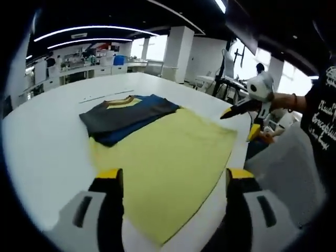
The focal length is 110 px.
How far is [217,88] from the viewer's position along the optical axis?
921 millimetres

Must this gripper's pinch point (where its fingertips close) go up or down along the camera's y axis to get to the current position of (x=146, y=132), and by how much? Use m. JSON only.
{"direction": "up", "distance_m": 0.027}

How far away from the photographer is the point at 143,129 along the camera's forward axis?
0.930ft

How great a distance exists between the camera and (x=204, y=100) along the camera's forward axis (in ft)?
1.998

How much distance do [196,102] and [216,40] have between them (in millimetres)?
5258

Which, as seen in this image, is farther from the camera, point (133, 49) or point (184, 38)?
point (133, 49)

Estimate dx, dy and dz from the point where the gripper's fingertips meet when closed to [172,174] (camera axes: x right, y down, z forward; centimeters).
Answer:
(0.0, 4.3, 6.1)

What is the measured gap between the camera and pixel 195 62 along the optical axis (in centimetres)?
472.2

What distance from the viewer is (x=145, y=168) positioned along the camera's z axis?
0.614 ft

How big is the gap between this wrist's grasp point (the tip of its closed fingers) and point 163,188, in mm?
68

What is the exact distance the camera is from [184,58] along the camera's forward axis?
4.160 meters

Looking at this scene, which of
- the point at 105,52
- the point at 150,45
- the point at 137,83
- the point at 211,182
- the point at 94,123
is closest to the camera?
the point at 211,182

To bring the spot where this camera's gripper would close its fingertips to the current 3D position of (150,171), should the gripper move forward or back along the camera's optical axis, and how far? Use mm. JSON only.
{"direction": "forward", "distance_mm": 58}

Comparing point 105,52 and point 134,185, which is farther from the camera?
point 105,52

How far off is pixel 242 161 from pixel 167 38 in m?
6.468

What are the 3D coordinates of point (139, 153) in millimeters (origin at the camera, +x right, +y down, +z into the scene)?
(-69, 63, 212)

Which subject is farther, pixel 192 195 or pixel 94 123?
pixel 94 123

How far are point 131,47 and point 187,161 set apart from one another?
7992mm

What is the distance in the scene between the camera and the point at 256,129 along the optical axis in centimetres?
21.1

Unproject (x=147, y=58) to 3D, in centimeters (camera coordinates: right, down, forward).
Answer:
(-155.2, -389.1, 571.2)

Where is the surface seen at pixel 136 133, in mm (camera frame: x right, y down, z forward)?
(-91, 26, 265)

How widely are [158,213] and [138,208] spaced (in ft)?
0.101

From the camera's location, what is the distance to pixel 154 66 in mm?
2558

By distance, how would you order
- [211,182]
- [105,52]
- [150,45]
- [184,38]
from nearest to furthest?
[211,182] < [184,38] < [105,52] < [150,45]

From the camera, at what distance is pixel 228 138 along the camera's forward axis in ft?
1.027

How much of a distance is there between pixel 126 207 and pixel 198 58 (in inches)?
221.87

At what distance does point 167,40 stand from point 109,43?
3.823m
